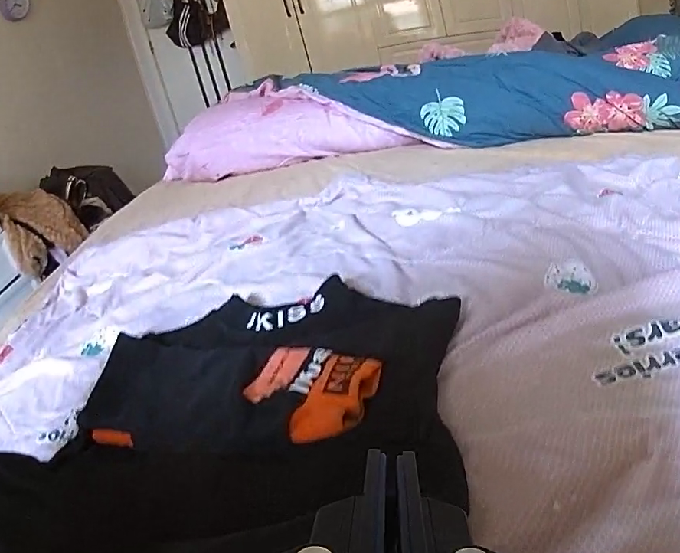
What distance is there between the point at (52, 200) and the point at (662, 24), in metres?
About 2.522 metres.

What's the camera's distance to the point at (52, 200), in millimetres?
About 1839 millimetres.

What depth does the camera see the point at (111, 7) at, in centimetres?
About 287.0 centimetres.

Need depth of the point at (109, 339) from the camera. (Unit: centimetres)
About 59.8 centimetres.

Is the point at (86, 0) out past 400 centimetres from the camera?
Nope.

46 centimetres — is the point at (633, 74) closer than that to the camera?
Nope.

